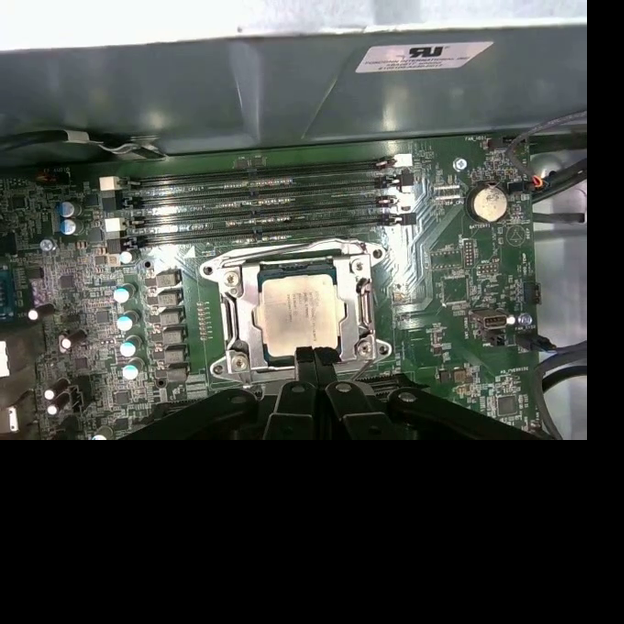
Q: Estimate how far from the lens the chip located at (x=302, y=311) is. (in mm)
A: 196
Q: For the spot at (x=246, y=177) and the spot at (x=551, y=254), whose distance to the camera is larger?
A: spot at (x=551, y=254)
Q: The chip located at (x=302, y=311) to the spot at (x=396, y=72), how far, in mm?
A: 133
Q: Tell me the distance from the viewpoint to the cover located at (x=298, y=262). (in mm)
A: 197
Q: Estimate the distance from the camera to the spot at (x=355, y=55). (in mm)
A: 87
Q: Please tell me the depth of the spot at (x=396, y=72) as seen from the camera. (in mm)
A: 101
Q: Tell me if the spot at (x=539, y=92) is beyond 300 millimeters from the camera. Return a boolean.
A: False
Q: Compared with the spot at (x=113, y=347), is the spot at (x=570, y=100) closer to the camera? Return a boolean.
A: True
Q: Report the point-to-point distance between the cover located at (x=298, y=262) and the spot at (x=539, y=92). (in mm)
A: 129
